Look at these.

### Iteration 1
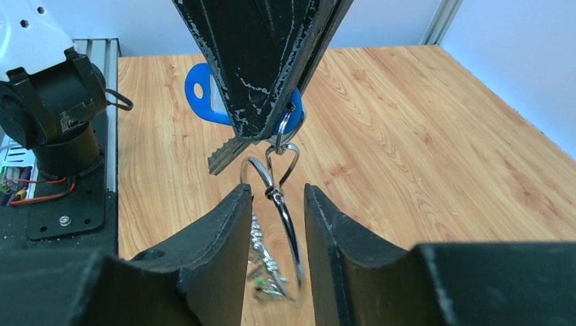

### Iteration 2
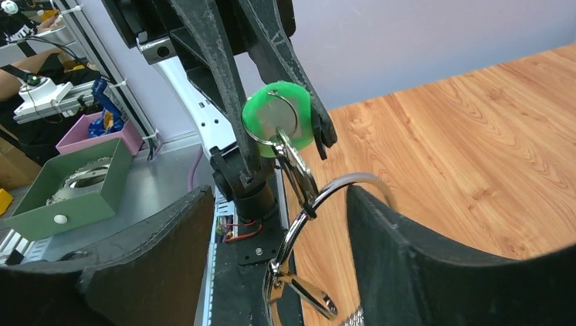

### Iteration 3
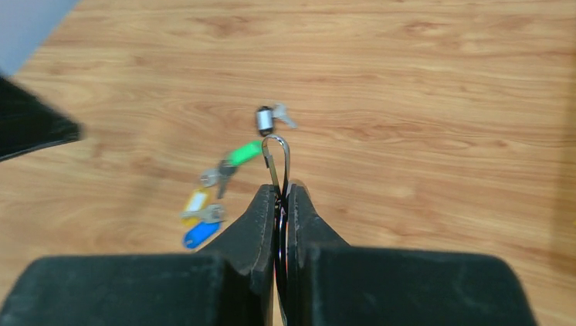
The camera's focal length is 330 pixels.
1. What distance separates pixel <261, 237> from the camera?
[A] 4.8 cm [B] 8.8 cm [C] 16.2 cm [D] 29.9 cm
[B]
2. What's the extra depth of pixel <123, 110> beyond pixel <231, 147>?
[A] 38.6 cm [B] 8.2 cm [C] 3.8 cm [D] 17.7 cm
[B]
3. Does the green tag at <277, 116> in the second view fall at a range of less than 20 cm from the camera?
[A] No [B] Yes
[B]
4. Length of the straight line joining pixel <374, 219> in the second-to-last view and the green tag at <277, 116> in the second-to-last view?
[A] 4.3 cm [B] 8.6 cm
[A]
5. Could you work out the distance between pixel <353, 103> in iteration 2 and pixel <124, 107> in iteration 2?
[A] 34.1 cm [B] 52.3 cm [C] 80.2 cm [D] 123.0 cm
[B]
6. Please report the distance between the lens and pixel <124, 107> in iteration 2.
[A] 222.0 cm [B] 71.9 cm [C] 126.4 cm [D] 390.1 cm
[B]
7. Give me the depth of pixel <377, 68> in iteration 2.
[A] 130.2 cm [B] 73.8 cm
[B]
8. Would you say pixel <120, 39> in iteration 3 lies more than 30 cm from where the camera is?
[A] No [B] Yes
[B]
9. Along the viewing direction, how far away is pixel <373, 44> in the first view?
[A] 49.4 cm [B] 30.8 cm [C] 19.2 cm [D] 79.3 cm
[D]
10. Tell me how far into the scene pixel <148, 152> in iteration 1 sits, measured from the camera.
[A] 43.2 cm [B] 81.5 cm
[A]
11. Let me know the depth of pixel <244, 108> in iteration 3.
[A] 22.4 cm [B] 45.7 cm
[B]
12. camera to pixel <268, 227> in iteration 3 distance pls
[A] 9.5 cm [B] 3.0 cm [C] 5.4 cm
[A]
